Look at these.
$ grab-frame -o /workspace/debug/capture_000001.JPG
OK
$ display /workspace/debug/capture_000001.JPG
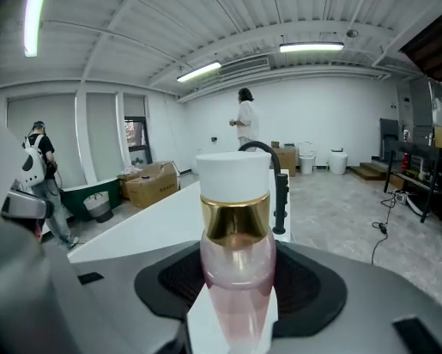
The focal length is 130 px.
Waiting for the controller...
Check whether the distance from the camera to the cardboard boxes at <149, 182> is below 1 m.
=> No.
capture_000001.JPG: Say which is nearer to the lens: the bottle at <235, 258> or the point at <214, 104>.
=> The bottle at <235, 258>.
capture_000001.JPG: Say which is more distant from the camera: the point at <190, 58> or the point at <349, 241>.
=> The point at <190, 58>.
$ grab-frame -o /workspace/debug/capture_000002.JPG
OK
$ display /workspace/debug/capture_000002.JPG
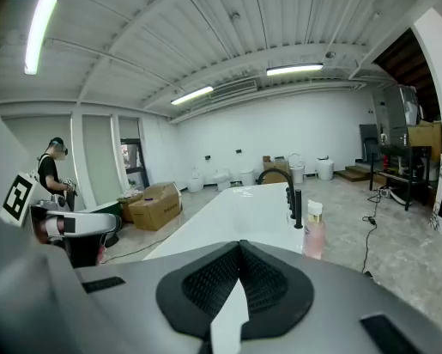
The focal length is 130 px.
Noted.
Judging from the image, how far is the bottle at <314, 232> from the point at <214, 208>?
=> Approx. 0.96 m.
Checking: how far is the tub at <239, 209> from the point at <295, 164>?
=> Approx. 2.51 m.
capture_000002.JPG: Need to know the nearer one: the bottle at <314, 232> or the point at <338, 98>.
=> The bottle at <314, 232>.
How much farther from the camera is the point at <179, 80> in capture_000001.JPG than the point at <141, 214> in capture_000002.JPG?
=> 0.69 m.
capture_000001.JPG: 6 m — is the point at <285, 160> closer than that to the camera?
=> Yes.
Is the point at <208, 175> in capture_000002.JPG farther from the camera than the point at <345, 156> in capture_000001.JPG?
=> Yes.
